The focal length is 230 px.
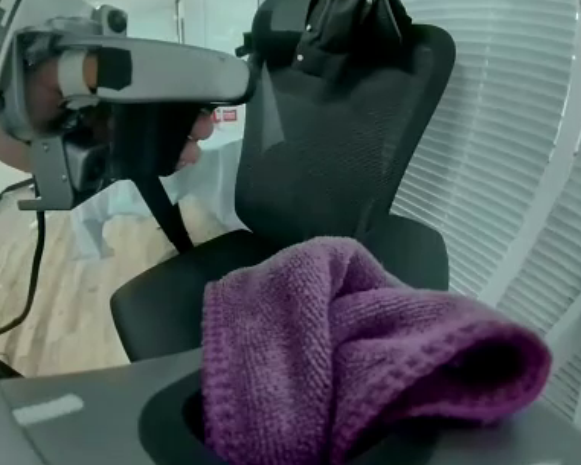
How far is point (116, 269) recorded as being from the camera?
1235 mm

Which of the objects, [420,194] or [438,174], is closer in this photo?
[438,174]

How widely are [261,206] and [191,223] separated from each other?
1.053 metres

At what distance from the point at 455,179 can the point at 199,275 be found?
2.101ft

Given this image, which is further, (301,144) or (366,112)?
(301,144)

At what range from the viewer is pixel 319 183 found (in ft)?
1.695

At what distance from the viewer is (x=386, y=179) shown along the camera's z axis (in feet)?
1.372

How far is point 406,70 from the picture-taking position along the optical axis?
1.144 feet

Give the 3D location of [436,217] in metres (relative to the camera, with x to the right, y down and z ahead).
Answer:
(0.341, -0.033, 0.478)

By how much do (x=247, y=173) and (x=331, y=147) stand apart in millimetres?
264

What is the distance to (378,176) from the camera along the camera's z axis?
1.402 ft

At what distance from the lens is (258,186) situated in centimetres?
62.3

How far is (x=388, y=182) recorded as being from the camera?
0.418m

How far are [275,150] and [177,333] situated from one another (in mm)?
482

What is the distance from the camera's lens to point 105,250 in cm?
76.4

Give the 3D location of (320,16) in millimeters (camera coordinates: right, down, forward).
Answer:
(56, -420, 340)

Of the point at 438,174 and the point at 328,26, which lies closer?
the point at 328,26
